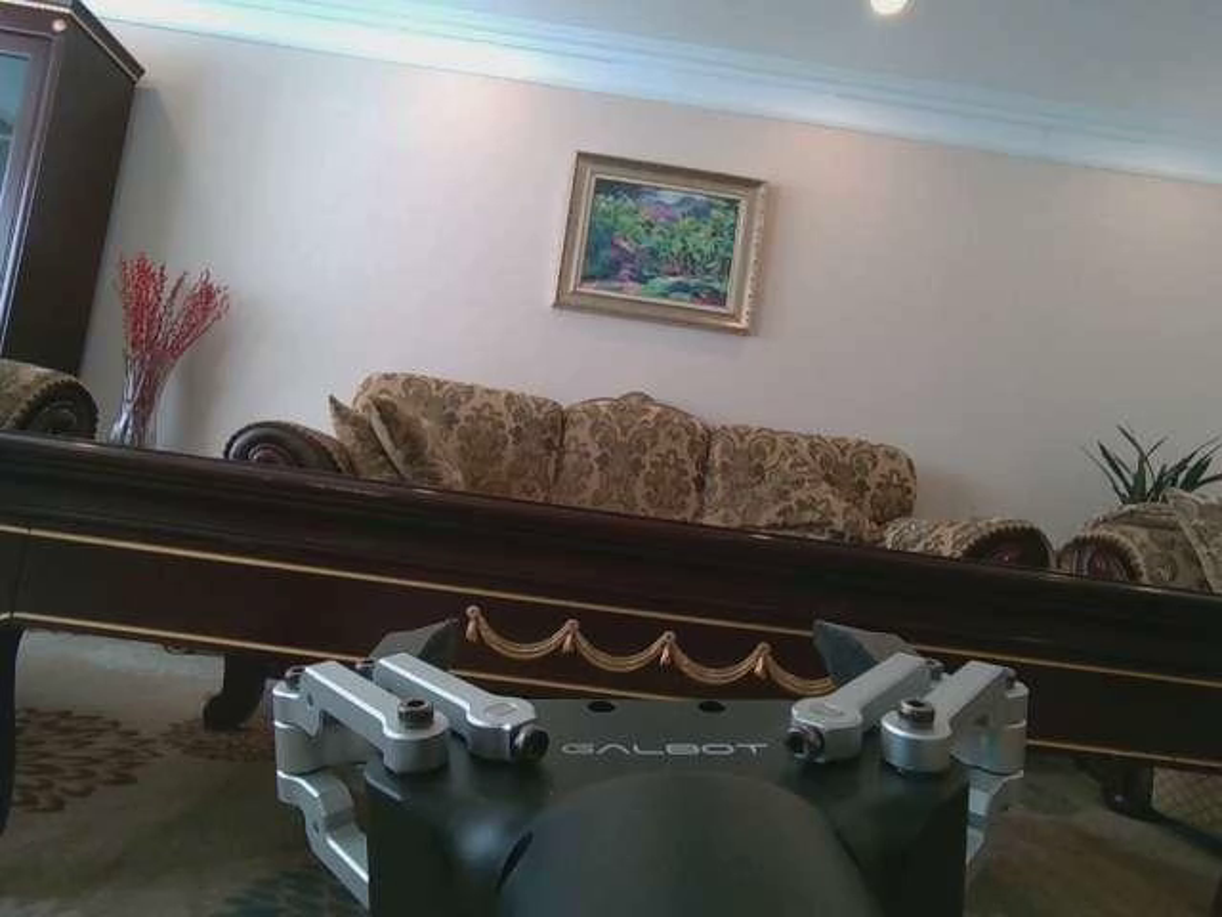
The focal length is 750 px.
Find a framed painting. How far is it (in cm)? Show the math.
Location: (663, 239)
Edge pixels: (565, 229), (758, 257)
Span in pixels = √((758 − 565)² + (257 − 229)²) = 195 px
Real span ≈ 79.3 cm
Depth = focal length × real span ÷ span in pixels = 750 × 79.3 ÷ 195 = 305.0 cm
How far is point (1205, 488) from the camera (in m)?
3.01
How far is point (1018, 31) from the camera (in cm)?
275.8
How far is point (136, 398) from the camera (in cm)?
271.9
